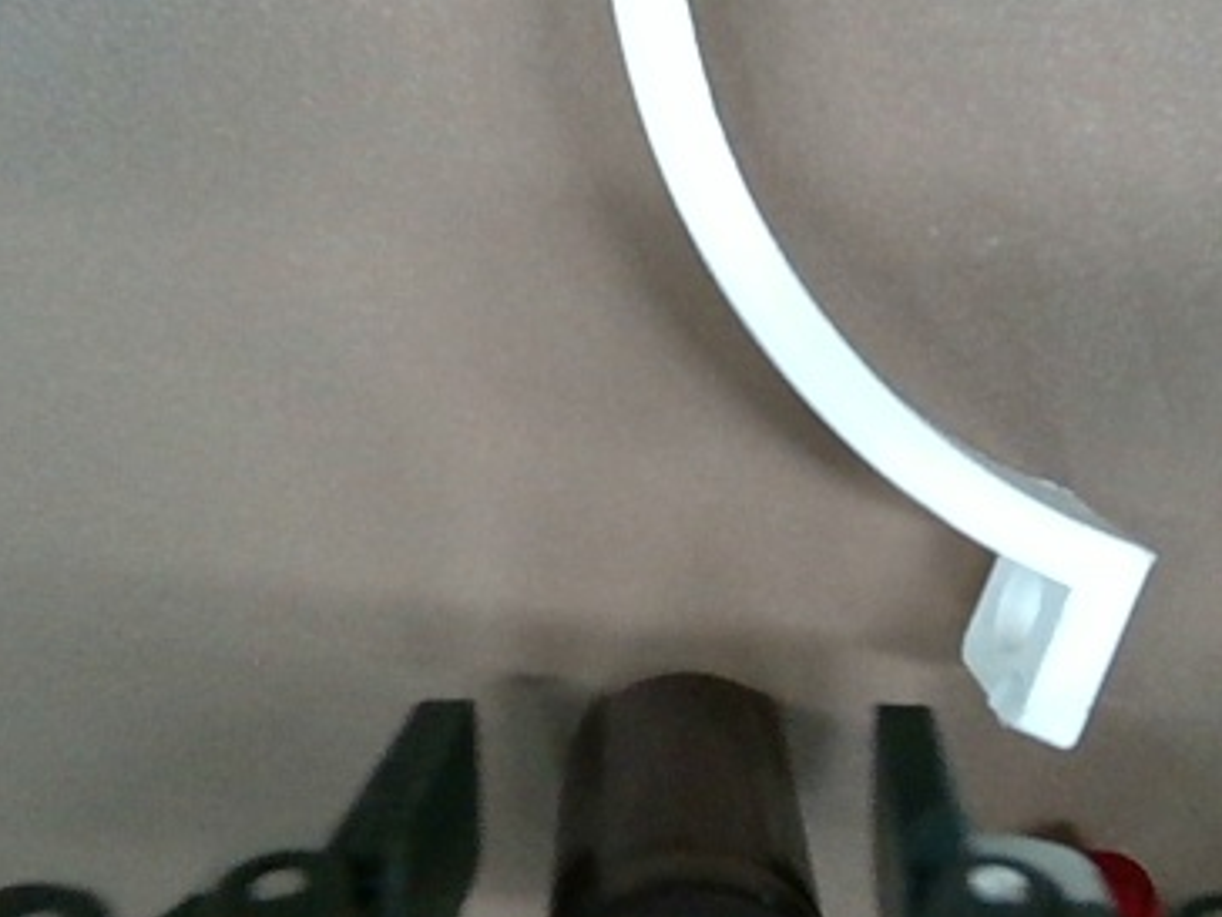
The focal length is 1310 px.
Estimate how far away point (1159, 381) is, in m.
0.16
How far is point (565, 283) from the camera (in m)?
0.15
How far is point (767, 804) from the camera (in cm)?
14.2
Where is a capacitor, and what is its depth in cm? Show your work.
Position in the image: (683, 875)
Edges: (555, 896), (814, 896)
Span in the image = 814 - 555 = 259 px
True span ≈ 2.6 cm
Distance from the camera = focal length · true span / span in the image = 1310 · 2.6 / 259 = 13.2 cm
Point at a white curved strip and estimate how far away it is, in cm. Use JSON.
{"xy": [710, 216], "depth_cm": 12.9}
